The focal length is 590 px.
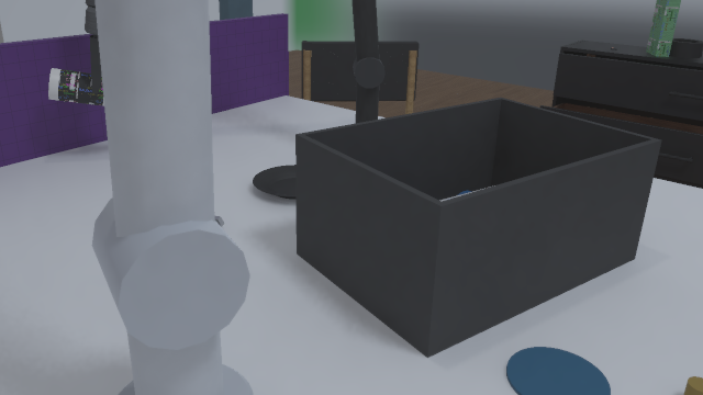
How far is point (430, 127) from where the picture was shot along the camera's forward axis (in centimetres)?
86.7

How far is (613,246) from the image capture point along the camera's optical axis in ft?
2.545

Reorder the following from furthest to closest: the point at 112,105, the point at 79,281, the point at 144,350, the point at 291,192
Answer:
the point at 291,192 → the point at 79,281 → the point at 144,350 → the point at 112,105

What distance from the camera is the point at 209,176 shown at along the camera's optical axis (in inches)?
16.28

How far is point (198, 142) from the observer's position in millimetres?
392

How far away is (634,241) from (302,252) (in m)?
0.442

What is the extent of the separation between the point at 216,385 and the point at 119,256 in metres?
0.145

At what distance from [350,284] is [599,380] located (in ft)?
0.912

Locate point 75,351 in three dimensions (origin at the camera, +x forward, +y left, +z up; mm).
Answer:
(607, 283, -158)

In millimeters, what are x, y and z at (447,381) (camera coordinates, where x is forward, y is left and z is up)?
(587, -93, -178)

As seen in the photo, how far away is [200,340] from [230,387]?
4.33 inches

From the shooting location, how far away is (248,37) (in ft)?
4.813

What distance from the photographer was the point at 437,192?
92.4cm

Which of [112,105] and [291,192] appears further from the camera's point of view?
[291,192]

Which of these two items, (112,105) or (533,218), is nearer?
(112,105)

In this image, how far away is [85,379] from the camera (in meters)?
0.570

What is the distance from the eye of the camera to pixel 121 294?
381 mm

